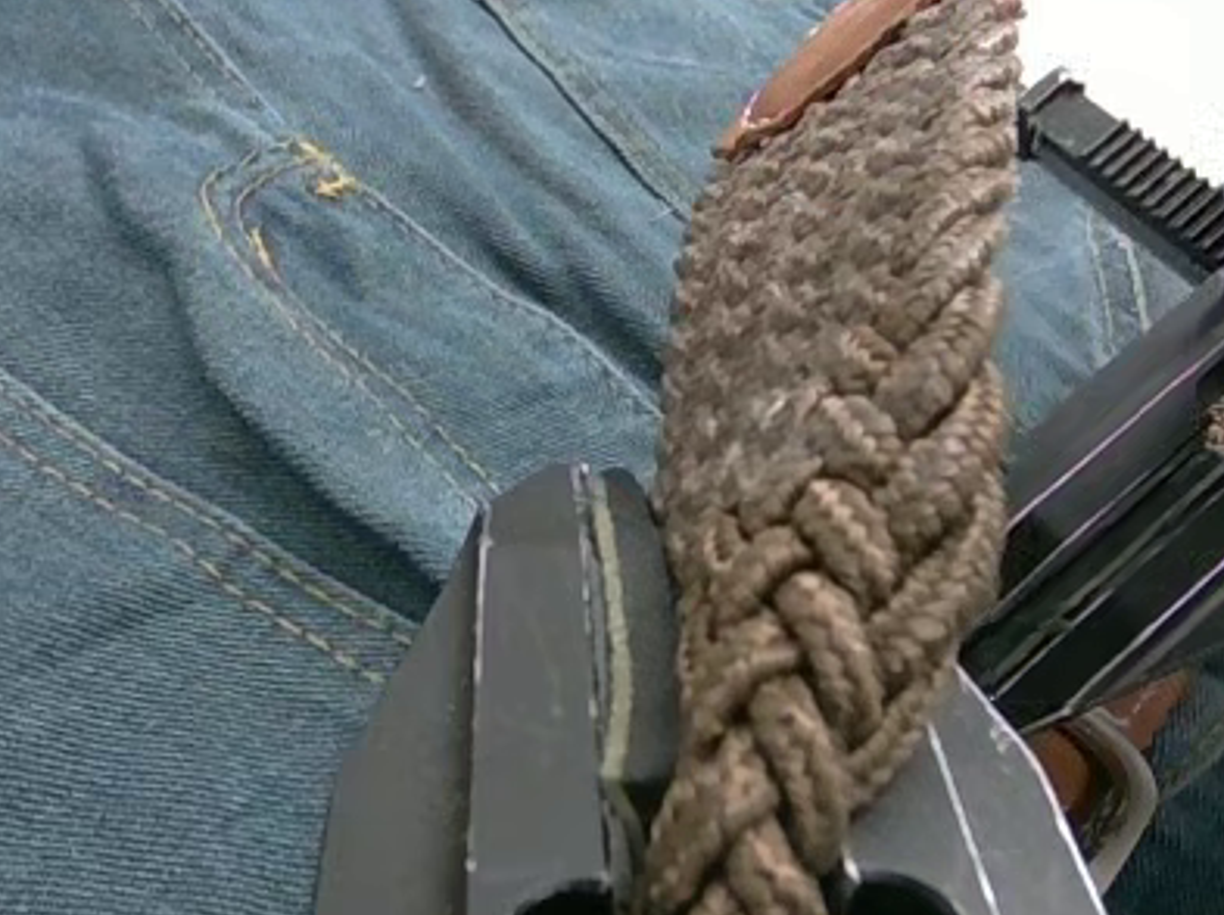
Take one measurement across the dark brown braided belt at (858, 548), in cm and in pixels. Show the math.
Physical size ≈ 1.9 cm
Edge pixels: (660, 530), (998, 561)
Size in the image = √((998 - 660)² + (561 - 530)²) = 339 px
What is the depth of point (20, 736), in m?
0.156
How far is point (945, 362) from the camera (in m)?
0.064
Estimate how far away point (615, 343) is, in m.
0.245
